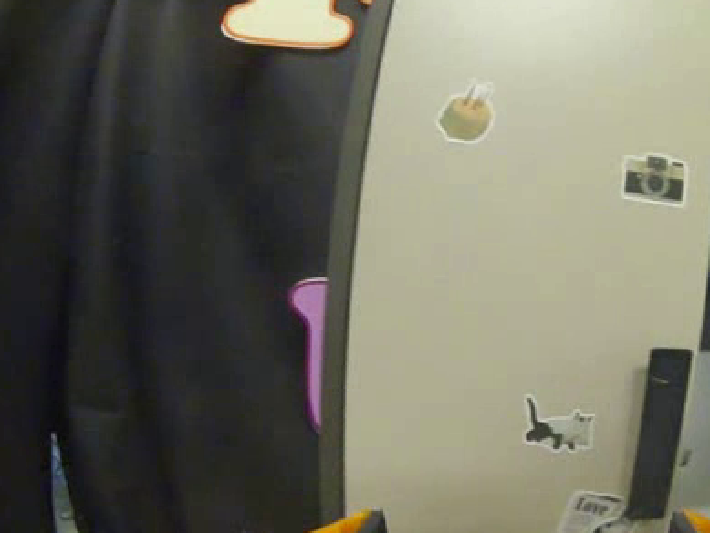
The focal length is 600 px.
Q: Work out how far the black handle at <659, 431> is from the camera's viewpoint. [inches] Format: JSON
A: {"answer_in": 13.2}
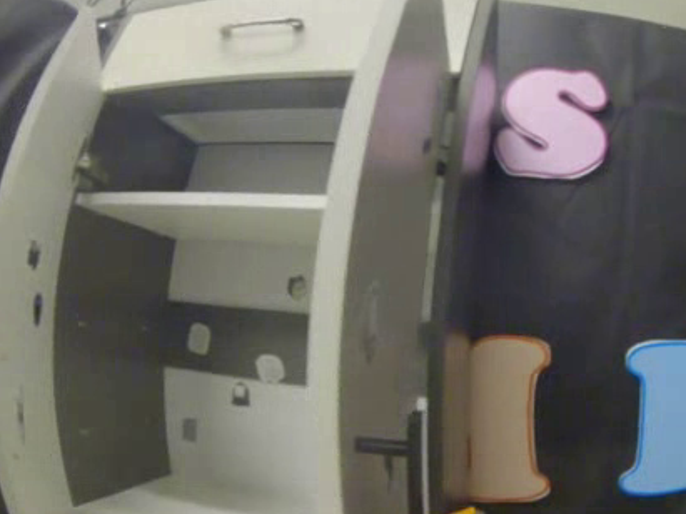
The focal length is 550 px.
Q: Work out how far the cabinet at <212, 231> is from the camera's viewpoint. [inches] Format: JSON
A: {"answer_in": 30.9}
